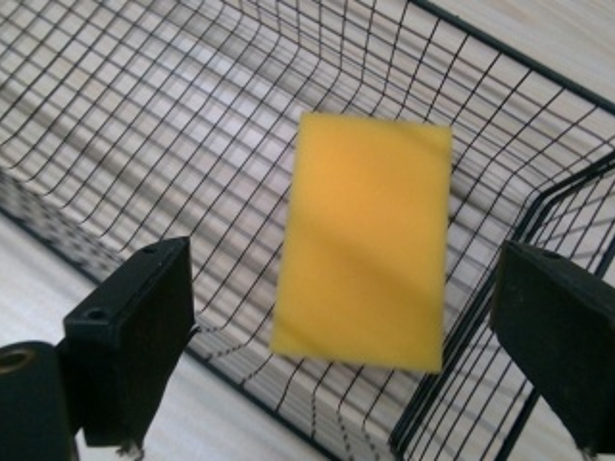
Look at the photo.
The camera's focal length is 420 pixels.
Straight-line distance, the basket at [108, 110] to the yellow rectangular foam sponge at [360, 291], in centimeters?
about 16.9 centimeters
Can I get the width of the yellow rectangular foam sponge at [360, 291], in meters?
about 0.067 meters
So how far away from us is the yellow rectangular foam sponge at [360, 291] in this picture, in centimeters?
about 17.2 centimeters
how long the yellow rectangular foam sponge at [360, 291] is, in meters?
about 0.105 meters
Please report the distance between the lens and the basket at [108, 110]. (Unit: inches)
about 9.0 inches
